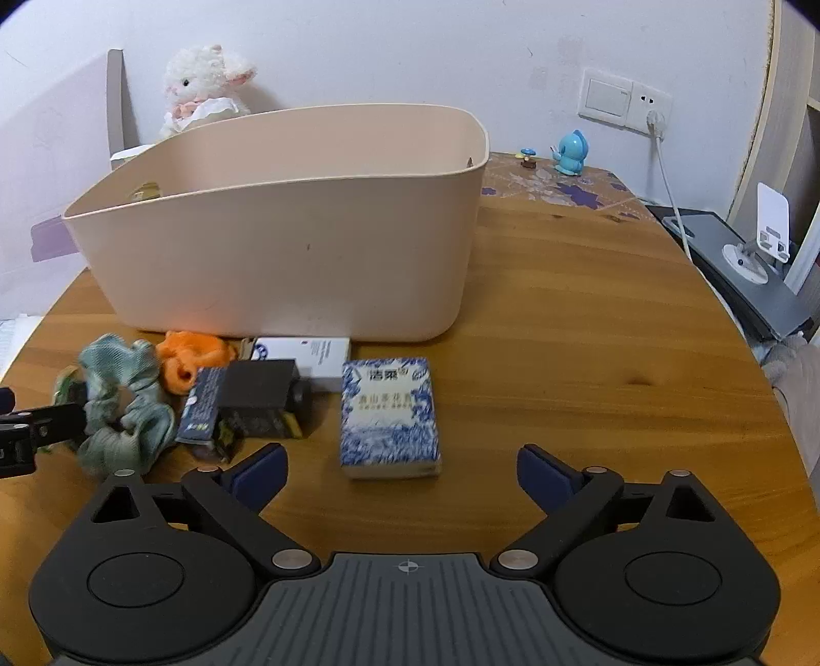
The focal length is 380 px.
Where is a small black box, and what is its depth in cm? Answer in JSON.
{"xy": [263, 398], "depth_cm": 18.1}
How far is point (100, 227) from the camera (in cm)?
16.6
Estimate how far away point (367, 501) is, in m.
0.179
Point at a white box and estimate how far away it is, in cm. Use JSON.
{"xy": [320, 359], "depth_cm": 22.0}
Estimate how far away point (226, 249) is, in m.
0.180
